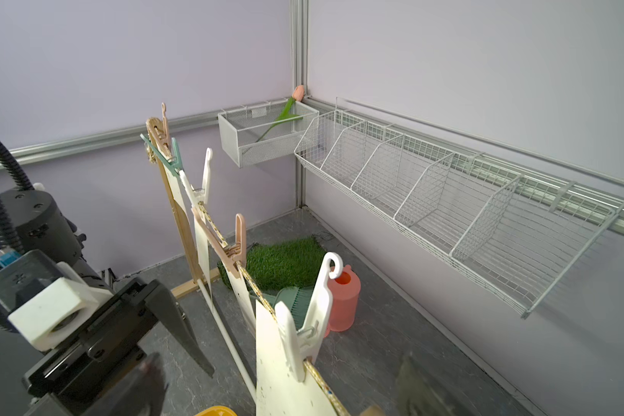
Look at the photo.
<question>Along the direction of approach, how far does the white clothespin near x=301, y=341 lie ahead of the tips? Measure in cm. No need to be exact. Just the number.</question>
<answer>4</answer>
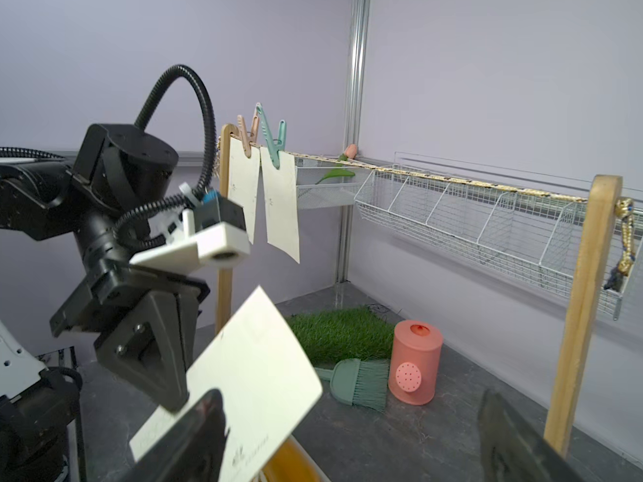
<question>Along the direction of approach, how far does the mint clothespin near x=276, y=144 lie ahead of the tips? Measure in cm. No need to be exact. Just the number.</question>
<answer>38</answer>
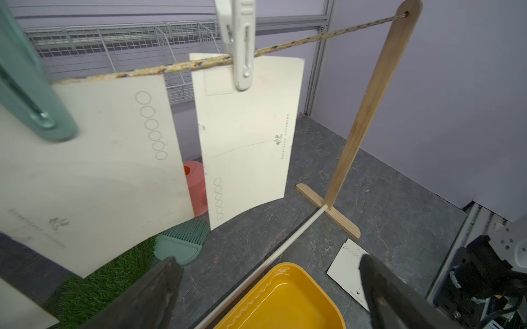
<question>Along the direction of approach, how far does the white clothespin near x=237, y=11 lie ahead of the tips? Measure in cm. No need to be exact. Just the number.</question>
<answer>7</answer>
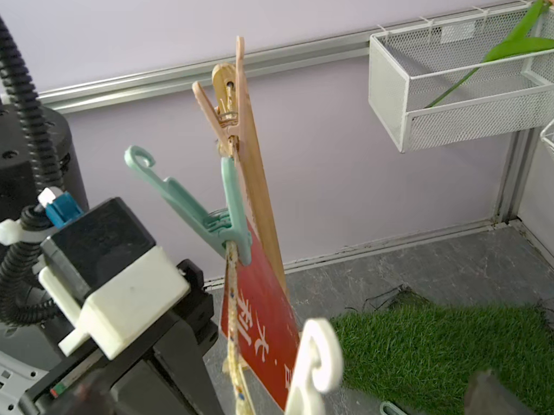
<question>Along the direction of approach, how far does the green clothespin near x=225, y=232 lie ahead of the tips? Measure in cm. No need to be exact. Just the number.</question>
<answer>8</answer>
